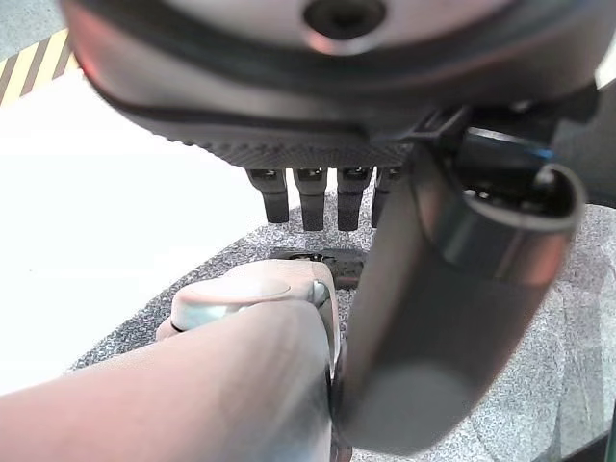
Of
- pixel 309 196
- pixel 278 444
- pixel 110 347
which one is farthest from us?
pixel 110 347

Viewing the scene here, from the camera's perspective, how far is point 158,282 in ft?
1.530

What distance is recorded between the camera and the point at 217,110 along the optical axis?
0.189 feet

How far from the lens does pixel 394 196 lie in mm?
67

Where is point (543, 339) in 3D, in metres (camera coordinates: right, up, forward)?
(0.411, -0.179, 0.543)

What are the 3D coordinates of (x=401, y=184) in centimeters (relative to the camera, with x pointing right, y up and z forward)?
(1.8, 1.3, 6.5)

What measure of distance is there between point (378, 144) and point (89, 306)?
1.805 ft

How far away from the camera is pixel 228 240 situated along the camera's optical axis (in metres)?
0.485

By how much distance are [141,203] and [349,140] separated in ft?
1.669

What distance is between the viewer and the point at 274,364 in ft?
0.335

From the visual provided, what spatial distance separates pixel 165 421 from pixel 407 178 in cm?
7.3

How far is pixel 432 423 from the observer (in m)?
0.083

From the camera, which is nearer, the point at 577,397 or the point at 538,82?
the point at 538,82

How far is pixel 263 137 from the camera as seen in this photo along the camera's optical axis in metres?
0.065

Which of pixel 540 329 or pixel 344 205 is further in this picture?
pixel 540 329

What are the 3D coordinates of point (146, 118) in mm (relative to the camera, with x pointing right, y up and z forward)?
(-37, 26, 60)

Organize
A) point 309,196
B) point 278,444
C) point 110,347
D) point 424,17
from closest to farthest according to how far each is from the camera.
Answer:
point 424,17 < point 278,444 < point 309,196 < point 110,347

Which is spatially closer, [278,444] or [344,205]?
[278,444]

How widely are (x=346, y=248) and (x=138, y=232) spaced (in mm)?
343

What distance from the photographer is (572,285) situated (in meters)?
0.556

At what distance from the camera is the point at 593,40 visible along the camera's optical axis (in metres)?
0.045

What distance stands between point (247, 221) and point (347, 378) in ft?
1.418

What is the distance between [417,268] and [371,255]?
0.017 meters
